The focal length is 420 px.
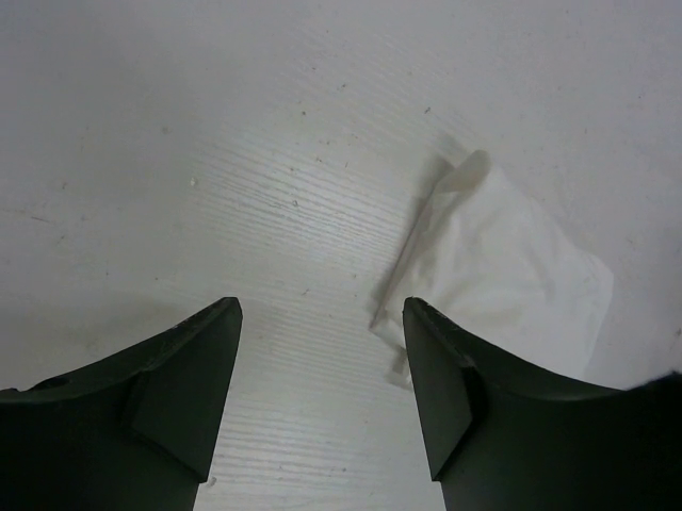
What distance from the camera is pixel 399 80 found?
23.3 centimetres

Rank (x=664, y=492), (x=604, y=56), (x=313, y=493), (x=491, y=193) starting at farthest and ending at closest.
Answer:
1. (x=604, y=56)
2. (x=491, y=193)
3. (x=313, y=493)
4. (x=664, y=492)

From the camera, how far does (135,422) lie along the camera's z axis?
7.3 cm

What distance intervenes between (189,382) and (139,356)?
0.046 ft

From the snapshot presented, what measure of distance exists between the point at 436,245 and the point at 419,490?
0.492 ft

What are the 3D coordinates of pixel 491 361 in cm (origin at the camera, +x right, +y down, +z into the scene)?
(3.3, 2.1, 8.7)

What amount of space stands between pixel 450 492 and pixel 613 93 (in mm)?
349

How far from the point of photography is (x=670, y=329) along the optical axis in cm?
37.1

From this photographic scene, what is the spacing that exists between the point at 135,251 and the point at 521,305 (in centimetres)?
24.0

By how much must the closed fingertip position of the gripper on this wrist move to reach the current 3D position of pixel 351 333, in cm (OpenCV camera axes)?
(1.5, 2.3, 7.7)

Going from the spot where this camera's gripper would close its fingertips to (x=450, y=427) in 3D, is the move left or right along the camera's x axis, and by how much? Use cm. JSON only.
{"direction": "right", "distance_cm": 3.0}

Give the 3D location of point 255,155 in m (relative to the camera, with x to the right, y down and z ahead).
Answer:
(-0.037, -0.051, 0.200)

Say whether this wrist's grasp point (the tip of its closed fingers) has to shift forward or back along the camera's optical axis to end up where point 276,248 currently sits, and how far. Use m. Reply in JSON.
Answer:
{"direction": "forward", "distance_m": 0.057}

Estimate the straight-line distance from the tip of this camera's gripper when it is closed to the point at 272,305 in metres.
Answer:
0.063

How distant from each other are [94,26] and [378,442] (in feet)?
0.806

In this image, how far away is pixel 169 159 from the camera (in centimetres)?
18.3

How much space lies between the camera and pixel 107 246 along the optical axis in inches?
6.84

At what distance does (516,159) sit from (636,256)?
0.160 meters

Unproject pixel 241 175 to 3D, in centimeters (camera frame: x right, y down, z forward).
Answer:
(-4.4, -4.1, 19.7)

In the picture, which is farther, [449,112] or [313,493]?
[449,112]

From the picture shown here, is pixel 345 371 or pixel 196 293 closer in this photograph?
pixel 196 293

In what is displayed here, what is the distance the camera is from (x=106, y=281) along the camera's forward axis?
6.86 inches

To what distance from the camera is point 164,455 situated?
0.280 feet

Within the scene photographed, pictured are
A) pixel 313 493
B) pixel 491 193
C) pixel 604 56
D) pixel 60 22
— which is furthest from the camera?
pixel 604 56

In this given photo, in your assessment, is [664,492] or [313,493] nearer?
[664,492]

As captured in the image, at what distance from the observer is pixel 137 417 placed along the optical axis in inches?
2.92

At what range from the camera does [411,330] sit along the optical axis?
13.3 cm
